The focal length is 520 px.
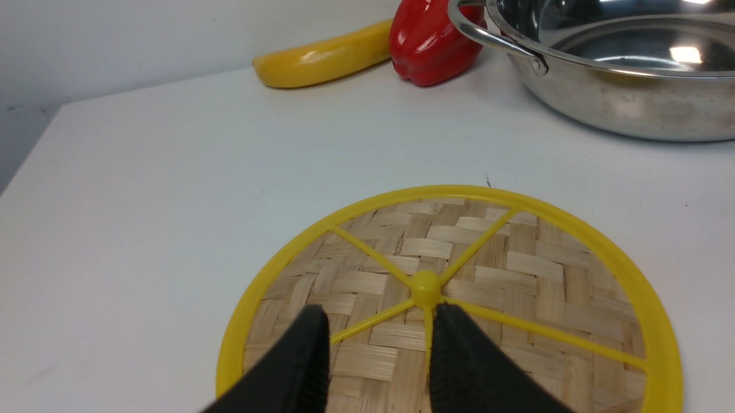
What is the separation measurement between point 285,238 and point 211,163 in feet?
0.39

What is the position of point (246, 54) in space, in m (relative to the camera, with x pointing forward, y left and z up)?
(0.534, 0.127, 0.163)

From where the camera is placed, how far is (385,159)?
387 mm

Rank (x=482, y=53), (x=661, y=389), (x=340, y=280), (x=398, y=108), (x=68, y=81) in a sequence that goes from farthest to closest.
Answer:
(x=68, y=81) > (x=482, y=53) > (x=398, y=108) > (x=340, y=280) > (x=661, y=389)

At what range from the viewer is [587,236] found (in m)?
0.28

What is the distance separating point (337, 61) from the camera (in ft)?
1.53

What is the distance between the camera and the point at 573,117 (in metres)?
0.36

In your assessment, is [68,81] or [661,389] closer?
[661,389]

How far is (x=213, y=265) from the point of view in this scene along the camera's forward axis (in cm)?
33.1

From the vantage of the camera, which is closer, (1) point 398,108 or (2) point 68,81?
(1) point 398,108

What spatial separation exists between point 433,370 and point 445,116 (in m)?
0.33

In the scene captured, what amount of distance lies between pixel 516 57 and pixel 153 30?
13.74 inches

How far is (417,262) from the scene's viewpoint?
26.9 cm

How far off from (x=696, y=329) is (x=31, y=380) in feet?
1.14

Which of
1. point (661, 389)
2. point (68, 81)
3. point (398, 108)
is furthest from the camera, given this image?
point (68, 81)

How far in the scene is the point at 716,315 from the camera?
0.828 feet

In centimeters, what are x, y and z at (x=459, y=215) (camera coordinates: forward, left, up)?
(30.2, -5.2, -0.1)

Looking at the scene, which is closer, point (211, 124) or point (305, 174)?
point (305, 174)

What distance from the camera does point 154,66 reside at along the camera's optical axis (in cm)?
53.0

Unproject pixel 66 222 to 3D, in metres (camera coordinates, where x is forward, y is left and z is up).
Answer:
(0.388, 0.226, -0.007)

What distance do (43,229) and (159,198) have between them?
0.09 m

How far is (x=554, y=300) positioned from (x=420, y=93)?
253 millimetres

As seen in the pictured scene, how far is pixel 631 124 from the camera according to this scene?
0.34m
